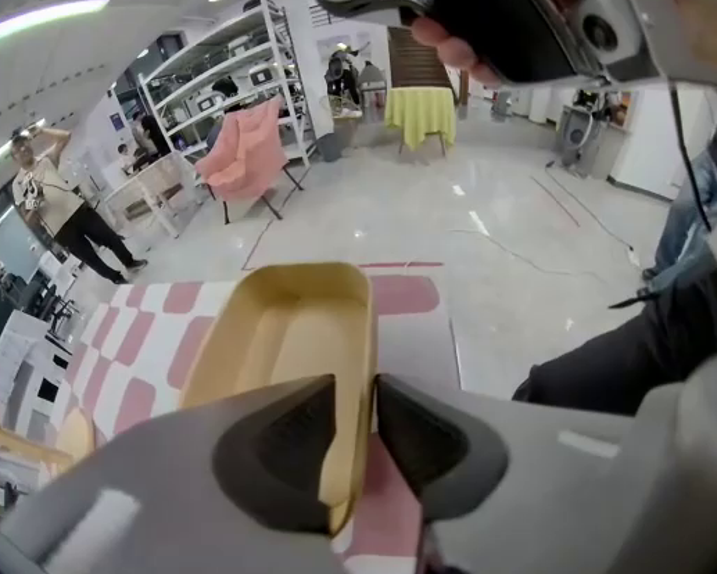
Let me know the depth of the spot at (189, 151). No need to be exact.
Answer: I'd say 80 inches.
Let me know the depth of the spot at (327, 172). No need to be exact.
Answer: I'd say 79 inches.
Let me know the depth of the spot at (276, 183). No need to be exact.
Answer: I'd say 81 inches.
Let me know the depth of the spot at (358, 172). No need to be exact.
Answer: I'd say 74 inches.
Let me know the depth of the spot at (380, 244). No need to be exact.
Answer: I'd say 46 inches.
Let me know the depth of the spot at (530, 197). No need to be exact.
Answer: I'd say 51 inches.
